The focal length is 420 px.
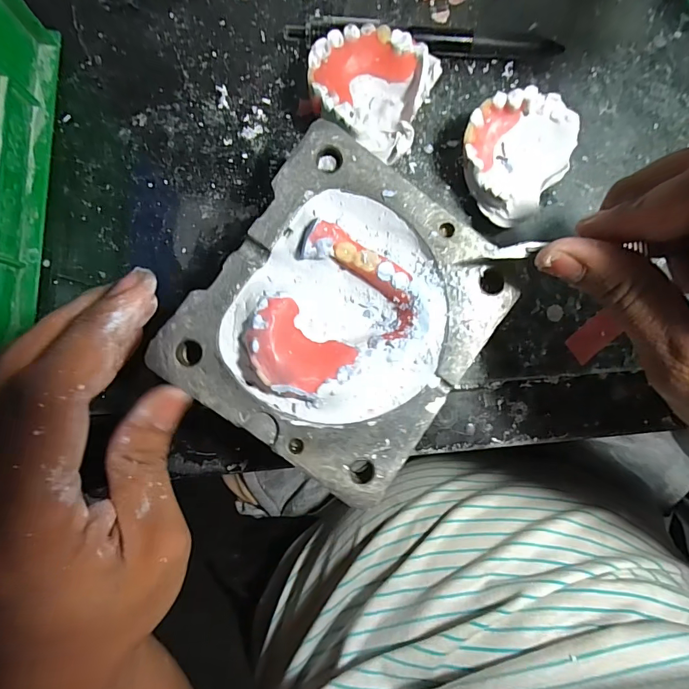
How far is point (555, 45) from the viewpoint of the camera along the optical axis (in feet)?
0.73

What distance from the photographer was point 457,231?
18.2 centimetres

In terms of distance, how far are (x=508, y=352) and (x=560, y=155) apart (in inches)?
4.12

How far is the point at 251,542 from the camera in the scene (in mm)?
421

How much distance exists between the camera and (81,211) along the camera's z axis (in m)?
0.20

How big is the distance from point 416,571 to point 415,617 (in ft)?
0.08

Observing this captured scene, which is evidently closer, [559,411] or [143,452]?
[143,452]

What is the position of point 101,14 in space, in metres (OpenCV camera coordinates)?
(-0.120, -0.163, 0.206)

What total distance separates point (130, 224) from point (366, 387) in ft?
0.47

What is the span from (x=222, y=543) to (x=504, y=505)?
0.30 meters

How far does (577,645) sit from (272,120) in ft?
1.02

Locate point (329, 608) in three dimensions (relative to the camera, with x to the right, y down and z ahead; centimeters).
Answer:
(-1.0, 17.6, 27.8)

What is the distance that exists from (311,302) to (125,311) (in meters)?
0.07

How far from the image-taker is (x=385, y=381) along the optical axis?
0.591 ft

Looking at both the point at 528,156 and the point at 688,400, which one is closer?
the point at 688,400

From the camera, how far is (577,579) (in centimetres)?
23.6

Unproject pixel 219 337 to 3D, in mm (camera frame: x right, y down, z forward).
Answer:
(-53, -3, 175)

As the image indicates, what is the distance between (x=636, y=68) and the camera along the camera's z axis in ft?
0.76

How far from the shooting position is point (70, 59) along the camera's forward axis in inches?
8.08

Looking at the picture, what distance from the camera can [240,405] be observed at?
174 mm

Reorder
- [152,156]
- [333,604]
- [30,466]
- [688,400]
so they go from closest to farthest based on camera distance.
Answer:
1. [30,466]
2. [688,400]
3. [152,156]
4. [333,604]

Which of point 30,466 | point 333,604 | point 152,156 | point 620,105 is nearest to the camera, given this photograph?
point 30,466
